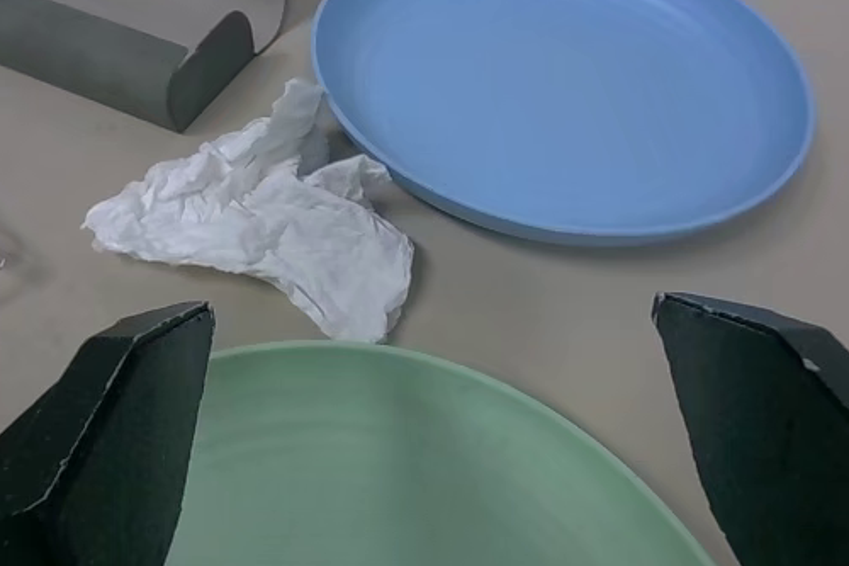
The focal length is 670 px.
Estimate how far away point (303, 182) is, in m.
0.220
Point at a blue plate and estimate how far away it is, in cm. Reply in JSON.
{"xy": [567, 80], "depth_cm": 26.5}
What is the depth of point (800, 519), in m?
0.070
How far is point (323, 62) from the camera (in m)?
0.244
